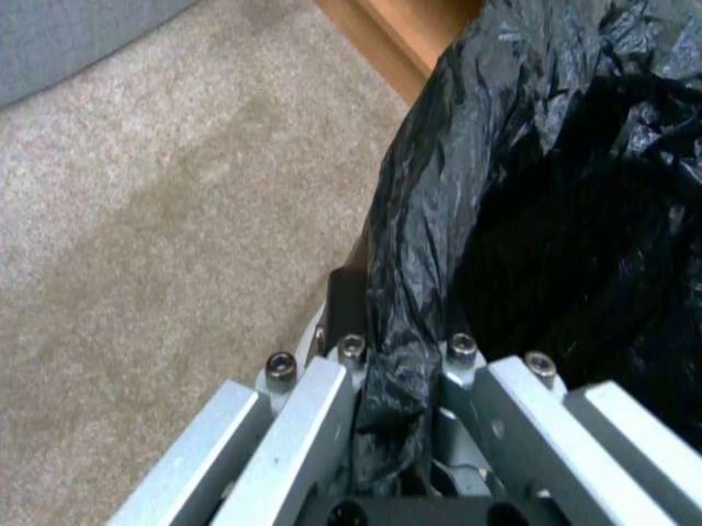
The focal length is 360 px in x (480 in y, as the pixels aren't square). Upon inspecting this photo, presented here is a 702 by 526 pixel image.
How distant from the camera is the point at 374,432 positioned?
95mm

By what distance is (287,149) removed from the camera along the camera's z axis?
1.525 feet

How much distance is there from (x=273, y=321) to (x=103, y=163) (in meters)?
0.21

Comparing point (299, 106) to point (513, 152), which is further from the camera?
point (299, 106)

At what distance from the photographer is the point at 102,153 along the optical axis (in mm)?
359

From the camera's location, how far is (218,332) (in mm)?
346

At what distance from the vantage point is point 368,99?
572 mm

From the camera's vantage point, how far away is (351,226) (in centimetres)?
46.5

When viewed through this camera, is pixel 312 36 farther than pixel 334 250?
Yes

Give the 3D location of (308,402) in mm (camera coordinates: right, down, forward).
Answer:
(-10, 24, 82)

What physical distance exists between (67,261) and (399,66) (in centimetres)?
48.8

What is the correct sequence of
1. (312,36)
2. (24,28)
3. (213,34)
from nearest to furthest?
(24,28), (213,34), (312,36)

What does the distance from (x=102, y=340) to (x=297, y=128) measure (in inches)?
11.65

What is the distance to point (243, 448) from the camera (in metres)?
0.08

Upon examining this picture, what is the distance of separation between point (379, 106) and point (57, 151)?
1.380 feet

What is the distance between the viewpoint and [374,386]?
9.5 cm

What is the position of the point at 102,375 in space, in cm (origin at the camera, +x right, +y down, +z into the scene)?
(-20.4, 7.1, 29.3)

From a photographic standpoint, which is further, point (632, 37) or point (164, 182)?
point (164, 182)

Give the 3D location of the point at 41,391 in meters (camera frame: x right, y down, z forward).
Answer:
(-0.238, 0.075, 0.273)

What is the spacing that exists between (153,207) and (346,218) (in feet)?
0.73

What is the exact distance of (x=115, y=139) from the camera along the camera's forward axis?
1.214 ft

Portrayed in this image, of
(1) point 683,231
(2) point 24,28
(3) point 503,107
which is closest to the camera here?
(3) point 503,107

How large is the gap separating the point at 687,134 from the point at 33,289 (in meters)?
0.44
